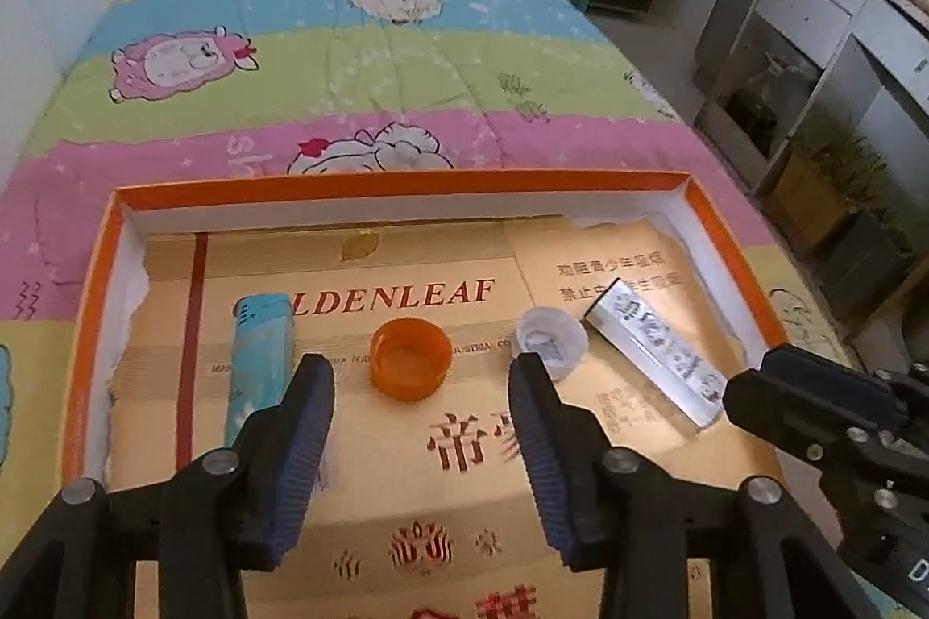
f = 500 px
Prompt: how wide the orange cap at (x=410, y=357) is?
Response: 1.2 in

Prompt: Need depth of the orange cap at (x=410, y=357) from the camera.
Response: 7.3 in

